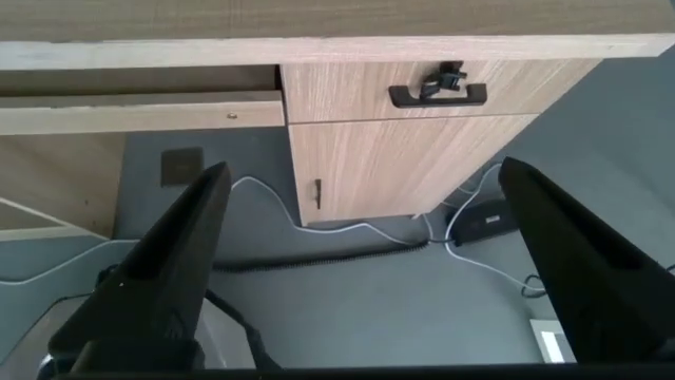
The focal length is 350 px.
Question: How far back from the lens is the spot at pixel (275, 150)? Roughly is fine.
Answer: 103cm.

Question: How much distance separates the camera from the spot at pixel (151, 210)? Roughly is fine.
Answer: 94cm.

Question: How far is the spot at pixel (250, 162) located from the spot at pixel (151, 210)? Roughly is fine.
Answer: 30cm.

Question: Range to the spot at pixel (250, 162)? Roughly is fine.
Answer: 101cm.

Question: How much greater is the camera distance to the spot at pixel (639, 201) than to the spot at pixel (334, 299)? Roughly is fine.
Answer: 23cm.

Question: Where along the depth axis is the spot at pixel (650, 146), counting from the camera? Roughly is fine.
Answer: 121cm.

